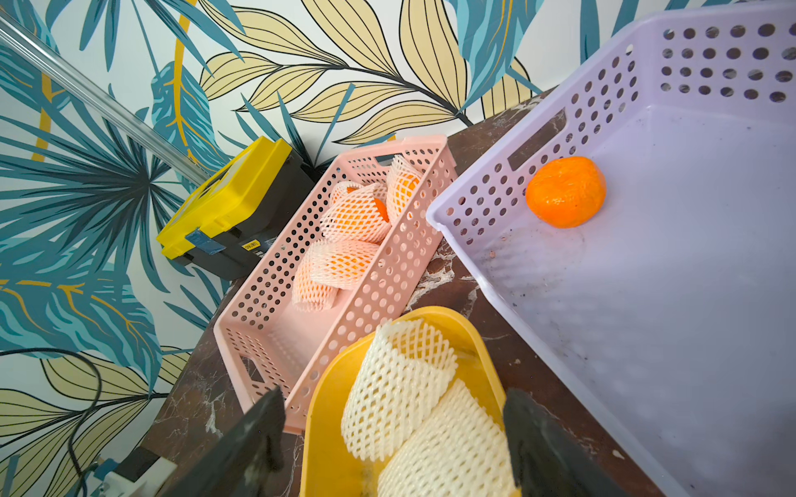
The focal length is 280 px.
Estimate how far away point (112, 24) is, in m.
0.502
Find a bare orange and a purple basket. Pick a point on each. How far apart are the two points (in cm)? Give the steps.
Bare orange: pixel (565, 192), depth ≈ 24.0 cm
Purple basket: pixel (688, 301), depth ≈ 18.8 cm
Gap in the image plane ≈ 9.4 cm
Depth gap = 24.0 - 18.8 = 5.2 cm
Straight-line distance = sqrt(gap in the image plane^2 + depth gap^2) = sqrt(9.4^2 + 5.2^2) = 10.7 cm
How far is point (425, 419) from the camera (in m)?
0.215
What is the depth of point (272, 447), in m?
0.087
